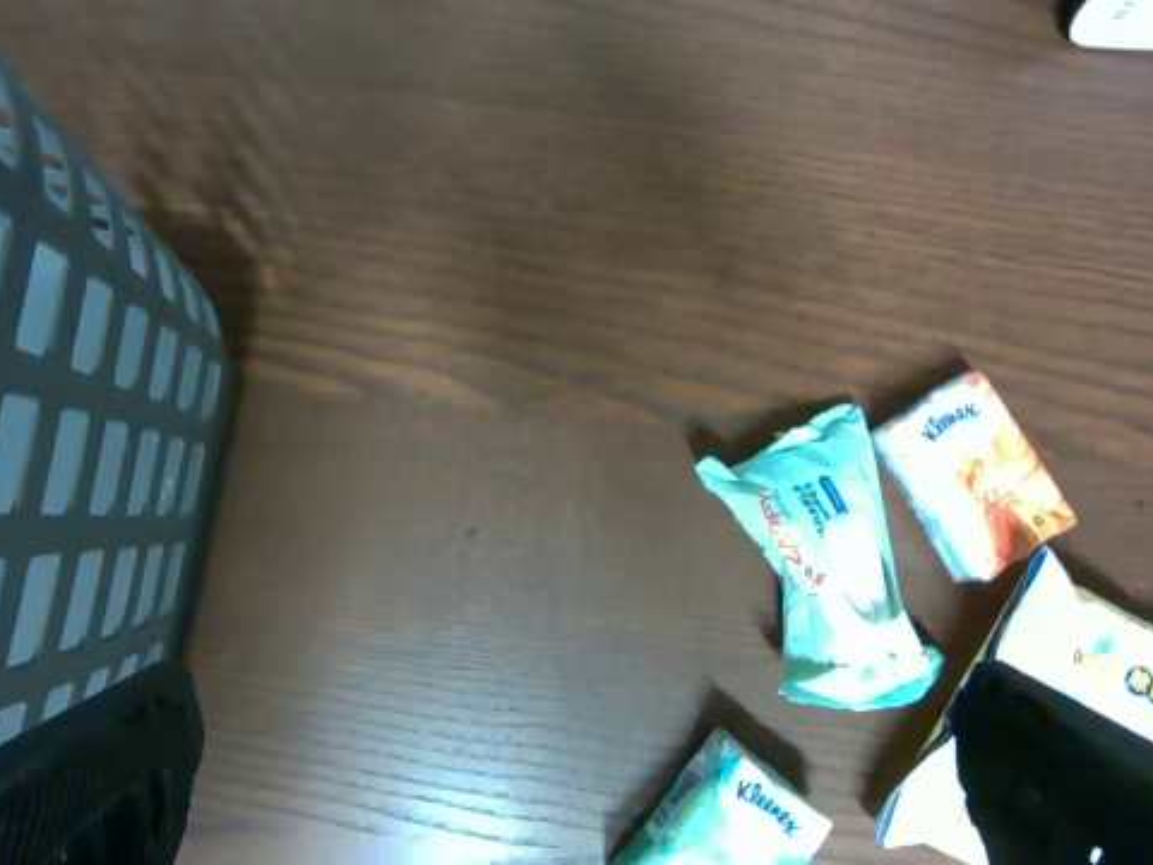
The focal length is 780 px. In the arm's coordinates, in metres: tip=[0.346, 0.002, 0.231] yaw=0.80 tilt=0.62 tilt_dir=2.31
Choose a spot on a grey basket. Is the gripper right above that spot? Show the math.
Grey basket: pixel (15, 371)
Spot straight below the gripper: (542, 603)
Offset right in the image ≈ -0.117 m
Offset up in the image ≈ 0.058 m
Image right, in the arm's axes = (cos(yaw), sin(yaw)) = (cos(0.80), sin(0.80)) = (0.697, 0.717)
Image up, in the arm's axes = (-sin(yaw), cos(yaw)) = (-0.717, 0.697)
Move = offset right × image right + offset up × image up = -0.117 × (0.697, 0.717) + 0.058 × (-0.717, 0.697) = (-0.123, -0.043) m
Target = tip + move = (0.346, 0.002) + (-0.123, -0.043) = (0.223, -0.041) m
Distance to move = √((-0.123)² + (-0.043)²) = 0.130 m
Lined up (within 0.02 m)? 0.130 ≥ 0.02, so no
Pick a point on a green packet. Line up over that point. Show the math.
Green packet: pixel (798, 493)
Spot straight below the gripper: (542, 603)
Offset right in the image ≈ 0.100 m
Offset up in the image ≈ 0.045 m
Image right, in the arm's axes = (cos(yaw), sin(yaw)) = (cos(0.80), sin(0.80)) = (0.697, 0.717)
Image up, in the arm's axes = (-sin(yaw), cos(yaw)) = (-0.717, 0.697)
Move = offset right × image right + offset up × image up = 0.100 × (0.697, 0.717) + 0.045 × (-0.717, 0.697) = (0.037, 0.103) m
Target = tip + move = (0.346, 0.002) + (0.037, 0.103) = (0.383, 0.105) m
Distance to move = √(0.037² + 0.103²) = 0.109 m
Lined up to begin with (within 0.02 m)? 0.109 ≥ 0.02, so no
